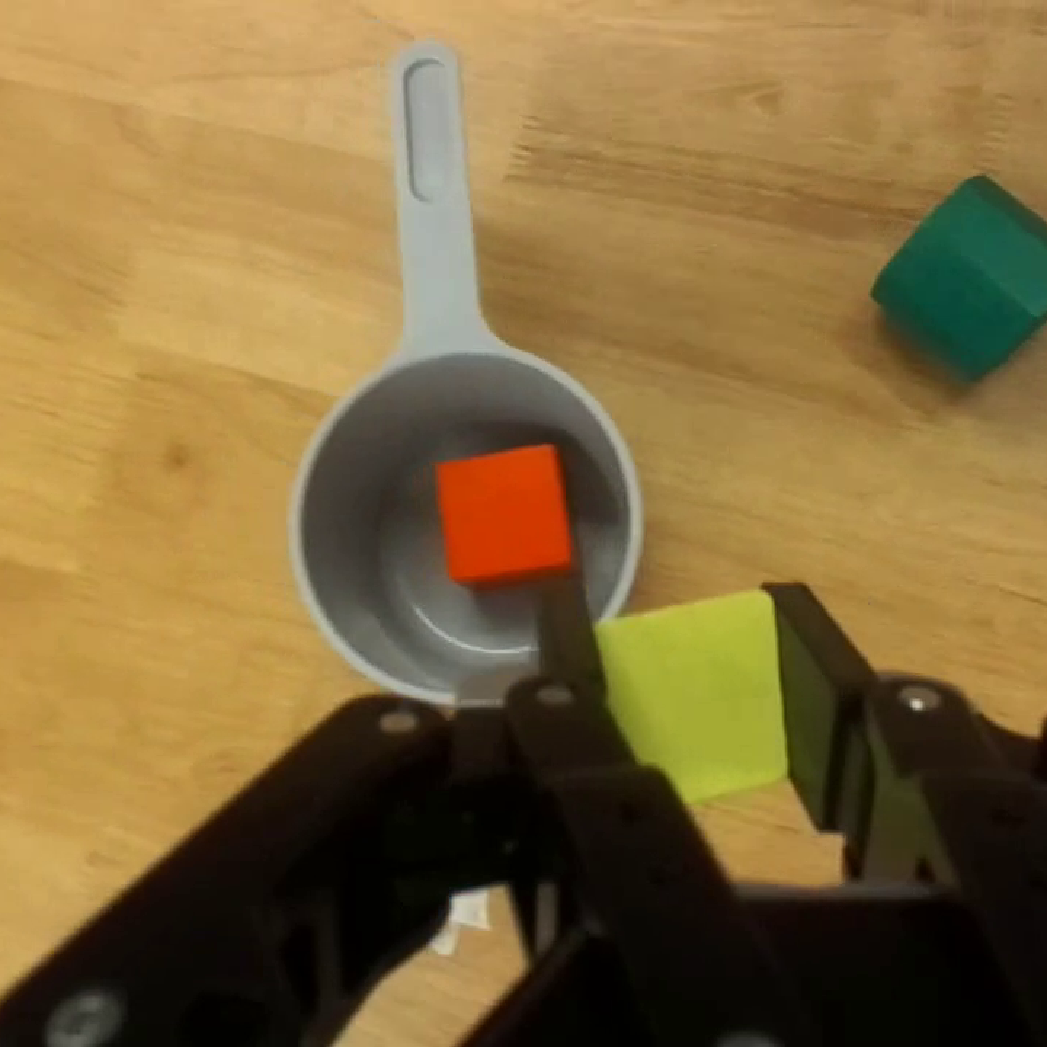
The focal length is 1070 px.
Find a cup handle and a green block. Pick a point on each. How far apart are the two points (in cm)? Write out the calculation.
Cup handle: at (444, 314), depth: about 26.1 cm
Green block: at (986, 271), depth: about 25.9 cm
Difference in the image plane: about 13.2 cm
Depth difference = 26.1 - 25.9 = 0.2 cm
Straight-line distance = sqrt(difference in the image plane^2 + depth difference^2) = sqrt(13.2^2 + 0.2^2) = 13.2 cm
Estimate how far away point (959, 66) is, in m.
0.306
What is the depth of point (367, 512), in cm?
29.8
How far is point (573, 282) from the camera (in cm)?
31.8
